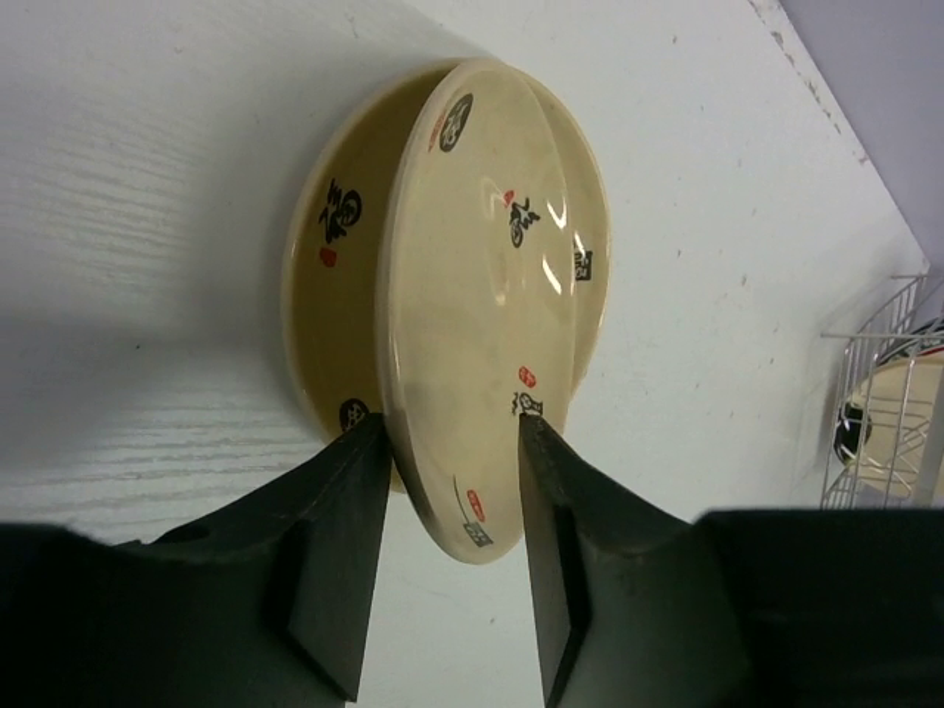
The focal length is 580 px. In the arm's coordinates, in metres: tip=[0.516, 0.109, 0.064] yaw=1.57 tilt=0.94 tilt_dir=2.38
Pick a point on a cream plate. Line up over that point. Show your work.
Cream plate: at (477, 251)
Where the gripper would land: (366, 390)
Gap right in the image ≈ 0.041 m
Gap up in the image ≈ 0.040 m
Image right, in the arm's axes = (cos(yaw), sin(yaw)) = (cos(1.57), sin(1.57)) = (0.001, 1.000)
Image up, in the arm's axes = (-sin(yaw), cos(yaw)) = (-1.000, 0.001)
Move = gap right · image right + gap up · image up = 0.041 · (0.001, 1.000) + 0.040 · (-1.000, 0.001) = (-0.040, 0.041) m
Target = tip + move = (0.516, 0.109) + (-0.040, 0.041) = (0.476, 0.150) m
Length of the move = √((-0.040)² + 0.041²) = 0.057 m
Lined up to begin with (within 0.02 m)? 0.057 ≥ 0.02, so no
